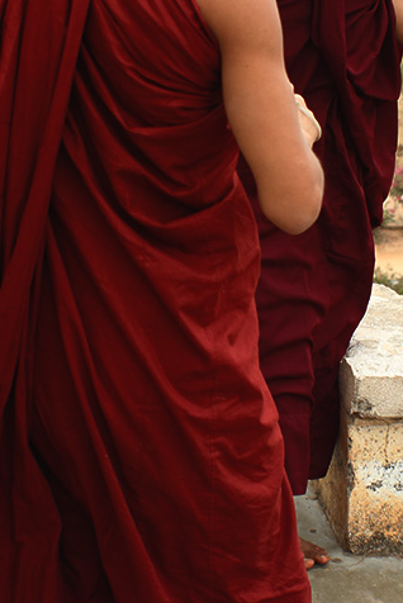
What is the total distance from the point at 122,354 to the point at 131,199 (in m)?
0.20

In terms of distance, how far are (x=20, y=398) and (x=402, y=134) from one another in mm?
19092

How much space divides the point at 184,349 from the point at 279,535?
309 millimetres

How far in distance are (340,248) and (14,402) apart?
1.26 metres

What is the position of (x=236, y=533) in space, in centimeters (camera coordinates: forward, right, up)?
(169, 5, -31)

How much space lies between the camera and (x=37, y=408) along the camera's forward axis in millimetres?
1671

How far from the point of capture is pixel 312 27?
264cm

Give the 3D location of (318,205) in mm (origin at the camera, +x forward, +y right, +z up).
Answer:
(1657, 155, 126)

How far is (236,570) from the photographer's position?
1.70 meters

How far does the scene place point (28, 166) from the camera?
158 centimetres

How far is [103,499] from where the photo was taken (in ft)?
5.54

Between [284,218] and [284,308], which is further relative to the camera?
[284,308]

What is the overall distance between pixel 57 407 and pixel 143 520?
0.19 metres

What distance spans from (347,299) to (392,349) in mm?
180

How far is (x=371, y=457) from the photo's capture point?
2.87 meters

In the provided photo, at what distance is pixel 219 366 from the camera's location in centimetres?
166

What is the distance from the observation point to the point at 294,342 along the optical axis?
2.68 m

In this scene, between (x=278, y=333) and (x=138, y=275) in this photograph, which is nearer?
(x=138, y=275)

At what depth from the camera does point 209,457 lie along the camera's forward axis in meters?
1.66

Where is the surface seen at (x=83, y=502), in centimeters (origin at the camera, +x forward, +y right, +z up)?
(172, -16, -27)

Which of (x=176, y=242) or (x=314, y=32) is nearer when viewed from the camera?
(x=176, y=242)
